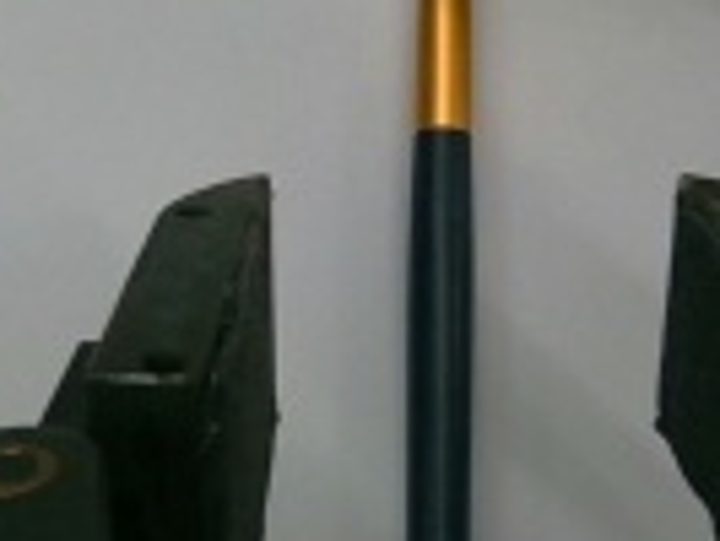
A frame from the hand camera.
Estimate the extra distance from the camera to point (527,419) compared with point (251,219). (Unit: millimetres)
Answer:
45 mm
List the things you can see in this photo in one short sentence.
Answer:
There are two dark gripper jaws and a slim stick, dark blue-green with a shiny gold section, against a plain pale grey background.
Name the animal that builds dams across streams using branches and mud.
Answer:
The beaver
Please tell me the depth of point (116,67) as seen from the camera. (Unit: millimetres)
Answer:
154 mm
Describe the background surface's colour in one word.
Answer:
Grey
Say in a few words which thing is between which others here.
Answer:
The slim stick is between the two jaws.
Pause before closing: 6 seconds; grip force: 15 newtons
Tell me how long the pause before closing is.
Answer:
6 seconds
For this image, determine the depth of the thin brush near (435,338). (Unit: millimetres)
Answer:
138 mm
